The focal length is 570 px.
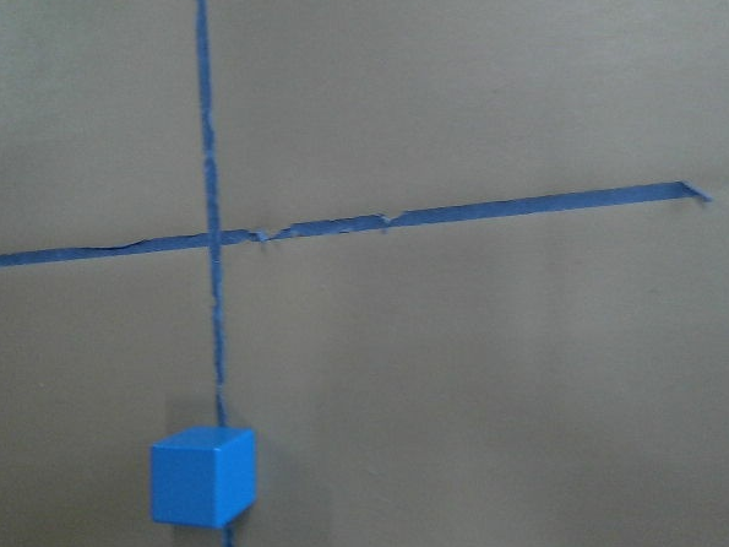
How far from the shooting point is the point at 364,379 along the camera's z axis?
37.8 cm

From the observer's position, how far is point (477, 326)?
360mm

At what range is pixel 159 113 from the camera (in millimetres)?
423

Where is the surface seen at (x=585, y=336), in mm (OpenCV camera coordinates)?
(134, 38, 343)

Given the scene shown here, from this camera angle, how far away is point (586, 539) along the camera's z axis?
0.340 metres

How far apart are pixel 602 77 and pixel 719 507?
261mm

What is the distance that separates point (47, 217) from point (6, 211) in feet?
0.132

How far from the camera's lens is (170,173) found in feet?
1.377

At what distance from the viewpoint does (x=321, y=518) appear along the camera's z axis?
38.4 centimetres

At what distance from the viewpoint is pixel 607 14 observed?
0.344m

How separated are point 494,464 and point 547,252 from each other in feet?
0.449

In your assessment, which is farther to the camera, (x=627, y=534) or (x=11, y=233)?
(x=11, y=233)

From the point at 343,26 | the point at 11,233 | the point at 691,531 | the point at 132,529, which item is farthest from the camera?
the point at 11,233

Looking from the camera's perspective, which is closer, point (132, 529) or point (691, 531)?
point (691, 531)

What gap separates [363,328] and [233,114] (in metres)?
0.180

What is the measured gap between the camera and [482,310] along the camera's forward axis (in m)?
0.359

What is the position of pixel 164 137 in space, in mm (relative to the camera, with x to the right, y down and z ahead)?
(-148, -100, 422)

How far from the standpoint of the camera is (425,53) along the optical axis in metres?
0.373

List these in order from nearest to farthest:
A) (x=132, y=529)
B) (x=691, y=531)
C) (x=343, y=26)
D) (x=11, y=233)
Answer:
(x=691, y=531) < (x=343, y=26) < (x=132, y=529) < (x=11, y=233)

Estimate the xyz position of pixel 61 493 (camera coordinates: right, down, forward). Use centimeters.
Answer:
(-23.3, 17.0, 43.9)

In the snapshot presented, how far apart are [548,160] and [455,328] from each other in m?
0.120

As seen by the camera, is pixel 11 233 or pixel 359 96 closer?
pixel 359 96

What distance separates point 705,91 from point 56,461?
51.8cm
